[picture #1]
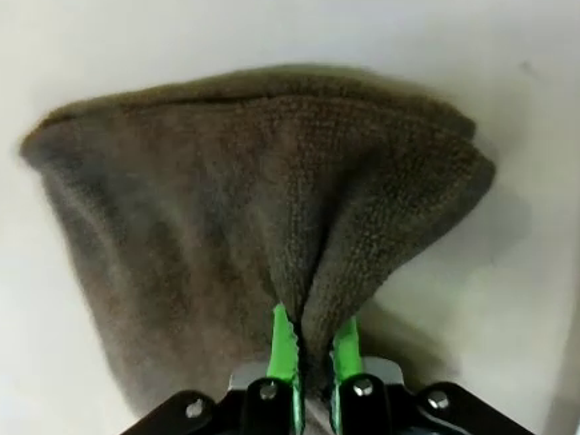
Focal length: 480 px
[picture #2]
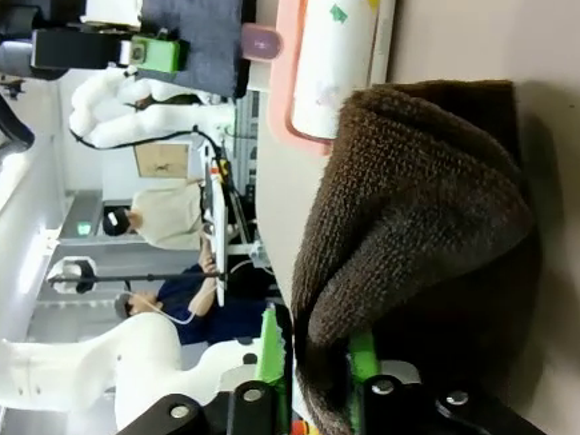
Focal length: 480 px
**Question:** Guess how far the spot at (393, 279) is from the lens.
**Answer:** Estimated at 4.8 inches.

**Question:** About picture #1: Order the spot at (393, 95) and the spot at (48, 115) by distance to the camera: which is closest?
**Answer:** The spot at (393, 95).

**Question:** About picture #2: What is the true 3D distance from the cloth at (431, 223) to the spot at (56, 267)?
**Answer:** Around 91.8 inches.

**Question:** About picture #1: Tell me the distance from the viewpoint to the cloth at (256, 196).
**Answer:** Estimated at 5.8 inches.

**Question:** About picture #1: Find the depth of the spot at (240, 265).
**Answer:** Close to 6.3 inches.

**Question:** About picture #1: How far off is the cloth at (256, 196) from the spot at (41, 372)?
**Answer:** They're about 7.8 inches apart.

